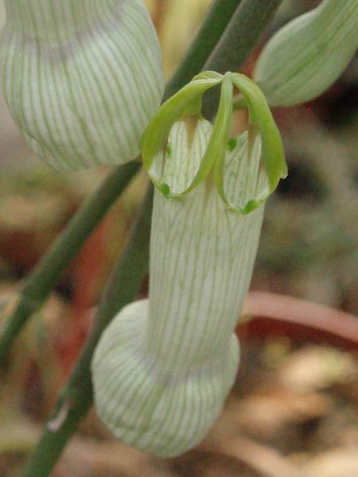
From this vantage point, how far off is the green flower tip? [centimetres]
about 16.2 cm
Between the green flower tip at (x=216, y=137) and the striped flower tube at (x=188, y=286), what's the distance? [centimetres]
about 2.9 cm
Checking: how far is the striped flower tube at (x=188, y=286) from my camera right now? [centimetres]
about 18.3 cm
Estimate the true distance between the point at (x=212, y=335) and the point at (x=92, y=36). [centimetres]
about 4.9 cm
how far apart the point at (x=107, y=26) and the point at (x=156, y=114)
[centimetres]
about 1.3 cm
